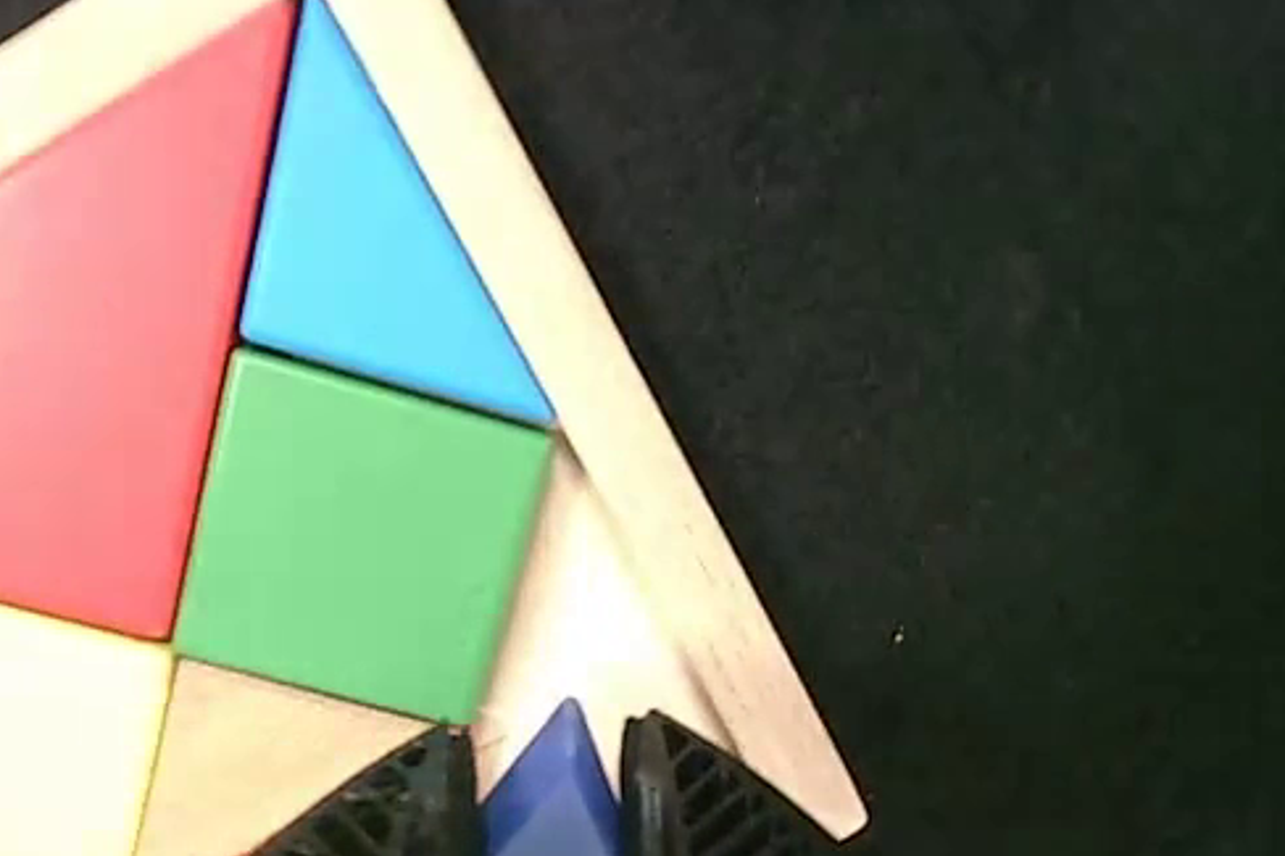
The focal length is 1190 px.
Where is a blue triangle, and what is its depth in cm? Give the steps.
Position in the image: (362, 283)
Edge pixels: (243, 313), (436, 205)
Apparent span = sqrt((436 - 243)**2 + (313 - 205)**2) = 221 px
Physical span ~ 2.4 cm
Depth = focal length * physical span / apparent span = 1190 * 2.4 / 221 = 12.9 cm
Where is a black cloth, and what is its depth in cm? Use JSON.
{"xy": [1017, 296], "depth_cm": 13.9}
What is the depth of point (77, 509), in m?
0.138
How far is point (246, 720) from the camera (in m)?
0.149
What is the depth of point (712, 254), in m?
0.136
